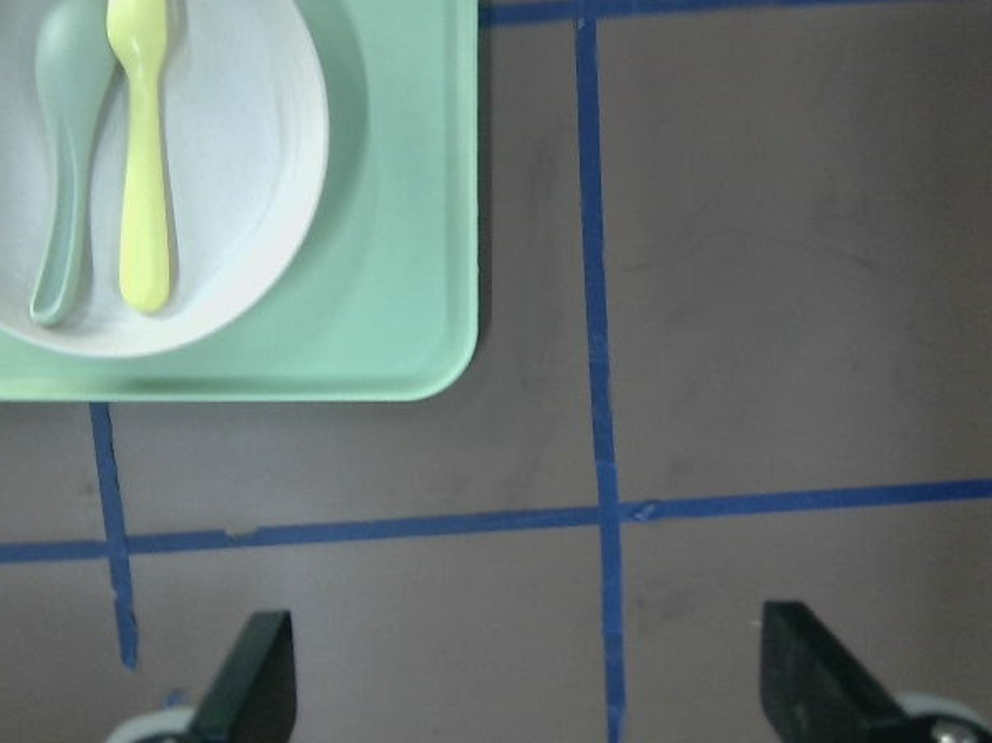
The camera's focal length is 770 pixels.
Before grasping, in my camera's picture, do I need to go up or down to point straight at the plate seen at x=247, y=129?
up
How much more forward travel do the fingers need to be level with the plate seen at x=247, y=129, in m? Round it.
roughly 0.21 metres
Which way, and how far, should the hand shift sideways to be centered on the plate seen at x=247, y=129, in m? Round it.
left by 0.11 metres
